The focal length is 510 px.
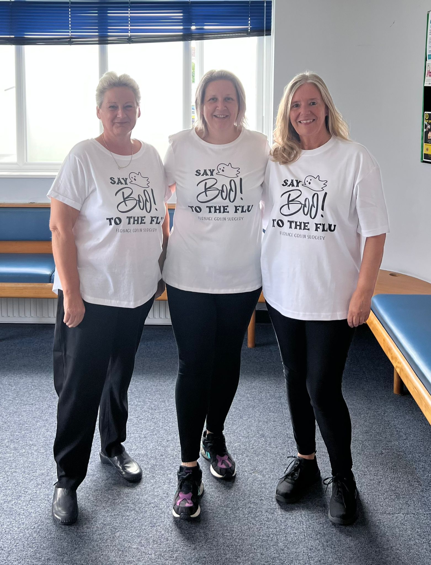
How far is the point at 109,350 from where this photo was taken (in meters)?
1.73

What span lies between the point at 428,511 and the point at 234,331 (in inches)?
37.3

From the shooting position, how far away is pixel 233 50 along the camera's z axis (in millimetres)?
3945

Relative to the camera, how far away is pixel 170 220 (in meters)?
3.93

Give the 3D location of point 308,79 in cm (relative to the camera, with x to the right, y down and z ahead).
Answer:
(30, -65, 162)

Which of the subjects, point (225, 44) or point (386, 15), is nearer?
point (386, 15)

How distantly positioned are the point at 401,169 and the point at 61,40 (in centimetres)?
272

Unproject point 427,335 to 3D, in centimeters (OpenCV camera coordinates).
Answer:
(89, 22, 213)

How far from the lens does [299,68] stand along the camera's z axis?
351 cm

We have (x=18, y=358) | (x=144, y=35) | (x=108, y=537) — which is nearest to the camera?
(x=108, y=537)

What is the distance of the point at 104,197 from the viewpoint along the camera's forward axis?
63.2 inches

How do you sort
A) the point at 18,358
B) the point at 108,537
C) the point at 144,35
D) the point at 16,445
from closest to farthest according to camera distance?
the point at 108,537 → the point at 16,445 → the point at 18,358 → the point at 144,35

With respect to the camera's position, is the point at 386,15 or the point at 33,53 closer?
the point at 386,15

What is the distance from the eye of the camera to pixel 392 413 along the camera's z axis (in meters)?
2.55

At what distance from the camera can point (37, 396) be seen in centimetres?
274

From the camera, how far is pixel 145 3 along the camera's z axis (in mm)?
3834

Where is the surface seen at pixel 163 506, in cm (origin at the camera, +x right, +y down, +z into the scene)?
(-19, 82, 184)

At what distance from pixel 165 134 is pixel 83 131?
672mm

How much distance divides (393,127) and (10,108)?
2969mm

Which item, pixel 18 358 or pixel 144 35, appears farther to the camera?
pixel 144 35

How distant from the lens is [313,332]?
164cm

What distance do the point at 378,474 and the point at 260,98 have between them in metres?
2.98

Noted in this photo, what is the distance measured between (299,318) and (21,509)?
1.21 m
